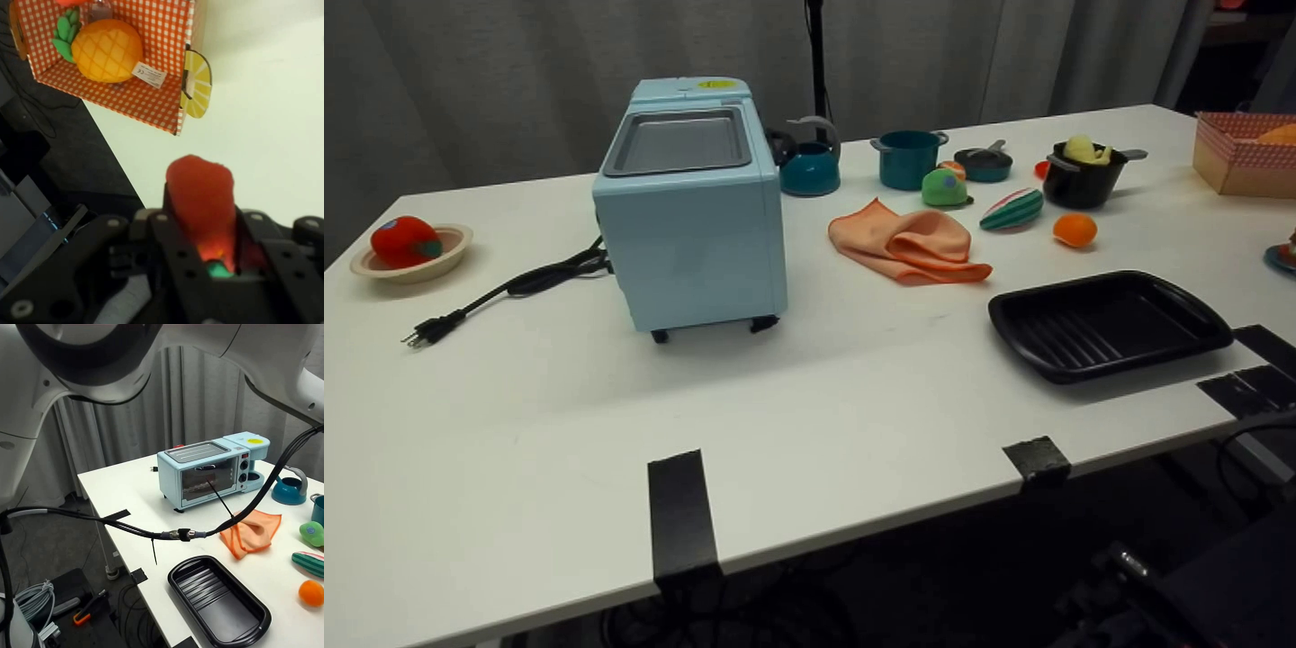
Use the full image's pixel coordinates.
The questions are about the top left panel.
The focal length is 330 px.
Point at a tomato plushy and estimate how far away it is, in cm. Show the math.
Pixel: (198, 182)
Edge pixels: (175, 215), (235, 211)
Span in the image = sqrt((235 - 175)**2 + (215 - 211)**2) = 60 px
Physical span ~ 2.6 cm
Depth = focal length * physical span / span in the image = 330 * 2.6 / 60 = 14.3 cm
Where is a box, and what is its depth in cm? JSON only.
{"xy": [161, 27], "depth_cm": 44.6}
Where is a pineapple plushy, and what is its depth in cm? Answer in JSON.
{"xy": [108, 52], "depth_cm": 44.2}
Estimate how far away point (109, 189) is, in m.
2.618
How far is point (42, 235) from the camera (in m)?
2.981
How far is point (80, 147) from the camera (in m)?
2.451
